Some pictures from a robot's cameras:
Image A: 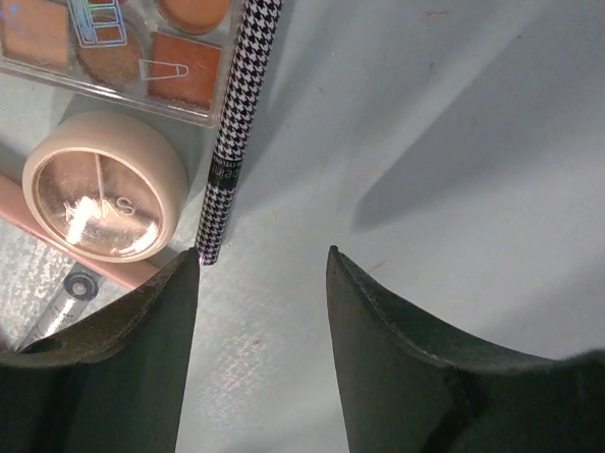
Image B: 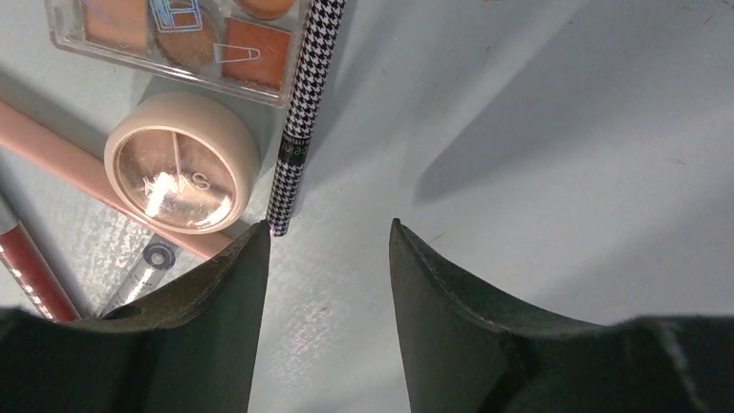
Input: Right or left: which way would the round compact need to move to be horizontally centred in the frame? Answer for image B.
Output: right
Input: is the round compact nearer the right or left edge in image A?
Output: left
